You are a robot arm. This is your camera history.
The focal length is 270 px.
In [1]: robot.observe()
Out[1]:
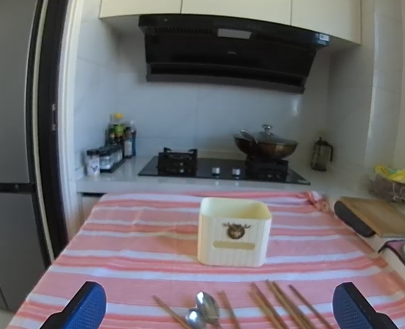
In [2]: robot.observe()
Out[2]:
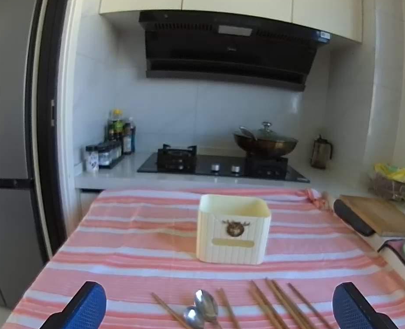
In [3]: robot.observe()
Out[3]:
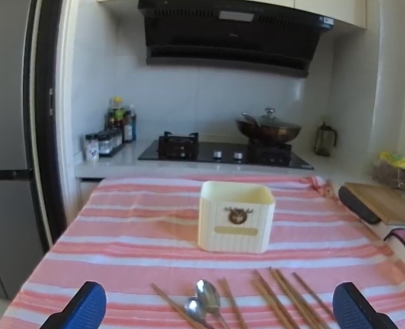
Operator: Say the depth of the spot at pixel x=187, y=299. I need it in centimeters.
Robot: 42.4cm
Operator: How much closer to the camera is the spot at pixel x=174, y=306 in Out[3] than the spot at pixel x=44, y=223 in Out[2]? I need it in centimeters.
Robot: 57.1cm
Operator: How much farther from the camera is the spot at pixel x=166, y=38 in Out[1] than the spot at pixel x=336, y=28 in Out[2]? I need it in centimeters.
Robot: 18.1cm
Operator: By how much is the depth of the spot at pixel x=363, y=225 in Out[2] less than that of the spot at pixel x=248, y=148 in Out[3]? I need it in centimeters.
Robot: 66.1cm
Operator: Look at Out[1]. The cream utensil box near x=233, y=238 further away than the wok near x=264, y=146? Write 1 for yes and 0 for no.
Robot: 0
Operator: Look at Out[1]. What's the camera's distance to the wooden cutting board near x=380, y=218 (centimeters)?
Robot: 71.9cm
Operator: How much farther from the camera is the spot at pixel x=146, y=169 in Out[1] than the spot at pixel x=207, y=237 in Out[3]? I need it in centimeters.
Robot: 64.8cm
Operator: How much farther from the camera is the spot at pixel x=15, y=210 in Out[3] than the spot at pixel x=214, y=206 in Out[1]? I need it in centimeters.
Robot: 30.2cm
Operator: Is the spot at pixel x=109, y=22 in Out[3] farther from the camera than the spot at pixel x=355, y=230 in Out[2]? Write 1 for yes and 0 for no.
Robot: 1
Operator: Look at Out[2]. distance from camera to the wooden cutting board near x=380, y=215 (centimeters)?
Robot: 72.4cm
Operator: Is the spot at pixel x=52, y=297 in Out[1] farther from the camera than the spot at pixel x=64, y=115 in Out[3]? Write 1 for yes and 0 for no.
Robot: 0
